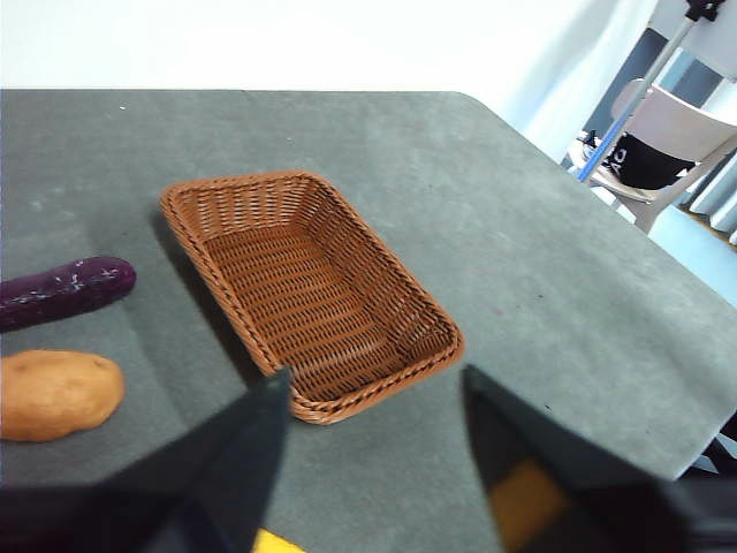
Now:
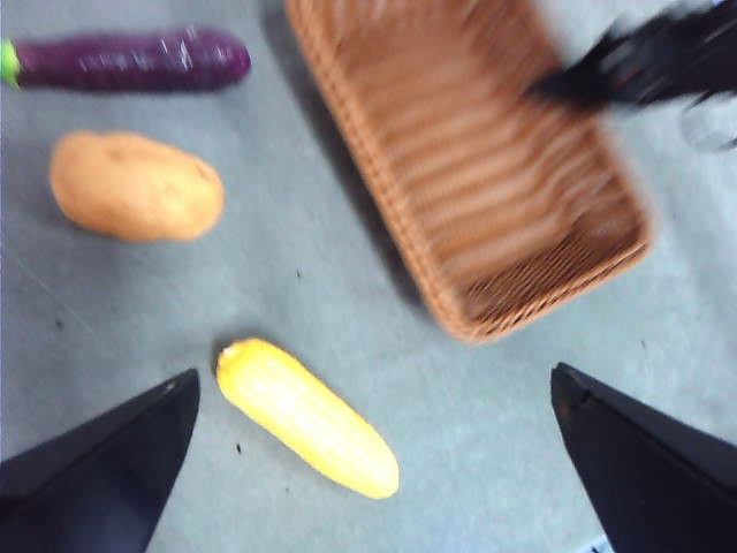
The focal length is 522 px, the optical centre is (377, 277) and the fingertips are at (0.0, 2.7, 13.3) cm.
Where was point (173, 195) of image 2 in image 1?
[74, 387]
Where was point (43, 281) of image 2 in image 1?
out of view
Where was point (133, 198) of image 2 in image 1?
[39, 399]
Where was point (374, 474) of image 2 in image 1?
out of view
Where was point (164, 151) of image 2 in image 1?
[62, 354]
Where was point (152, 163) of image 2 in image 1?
[53, 365]
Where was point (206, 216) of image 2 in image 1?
[109, 398]
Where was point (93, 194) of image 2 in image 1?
[5, 404]
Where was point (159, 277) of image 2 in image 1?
[77, 467]
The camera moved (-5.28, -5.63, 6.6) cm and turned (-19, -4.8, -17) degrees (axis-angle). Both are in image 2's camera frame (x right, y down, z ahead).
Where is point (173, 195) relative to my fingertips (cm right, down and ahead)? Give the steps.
In image 1: (74, 387)
Lens distortion: small
Corrected for the turn = (74, 387) rotated by (19, 4.8, 17) degrees = (133, 129)
Shift in y = 129 − 195 = -66 px
Pixels from centre = 129 − 277 = -148 px
Depth = (focal length × move down − pixels from centre × move ahead) / shift = (522 × (-5.63) − (-148) × 6.6) / (-66) = (-2938.86 − (-976.8)) / (-66) = -1962.06 / (-66) = 29.7 cm
Right of the camera = (x − centre x) × depth / focal length = (173 − 377) × 29.7 / 522 = -11.6 cm
Down from the camera = (y − centre y) × depth / focal length = (195 − 277) × 29.7 / 522 = -4.7 cm
Offset = (right, down, depth) − fingertips = (-11.6, -4.7, 29.7) − (0.0, 2.7, 13.3) = (-11.6, -7.4, 16.4) cm
Is that point where the fingertips would close? no
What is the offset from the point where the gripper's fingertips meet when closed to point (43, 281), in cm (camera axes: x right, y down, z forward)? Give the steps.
In image 1: out of view, so can't triangulate
Depth ≈ 30.2 cm
Right of the camera = (x − centre x) × depth / focal length = (43 − 377) × 30.2 / 522 = -19.3 cm
Down from the camera = (y − centre y) × depth / focal length = (281 − 277) × 30.2 / 522 = 0.2 cm
Offset = (right, down, depth) − fingertips = (-19.3, 0.2, 30.2) − (0.0, 2.7, 13.3) = (-19.3, -2.5, 16.9) cm
Is that point where the fingertips would close? no
